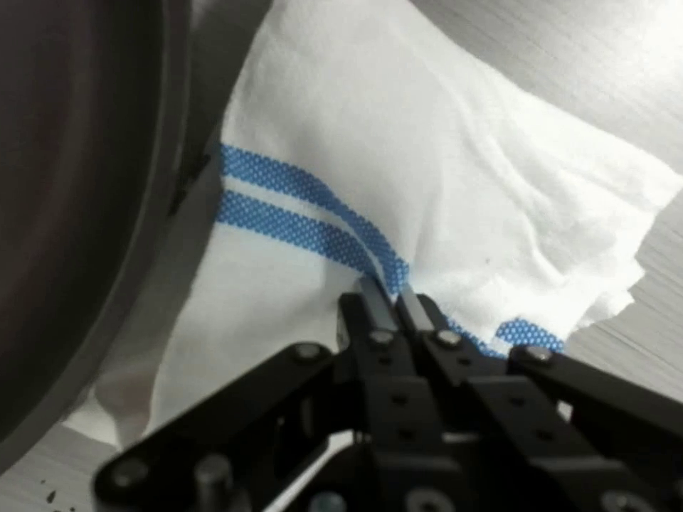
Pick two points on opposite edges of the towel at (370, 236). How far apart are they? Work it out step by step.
Physical span ≈ 15.6 cm
Opposite edges: (221, 200), (632, 299)
Apparent span = √((632 − 221)² + (299 − 200)²) = 423 px
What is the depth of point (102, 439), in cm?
20.3
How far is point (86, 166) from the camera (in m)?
0.18
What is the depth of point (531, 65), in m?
0.18
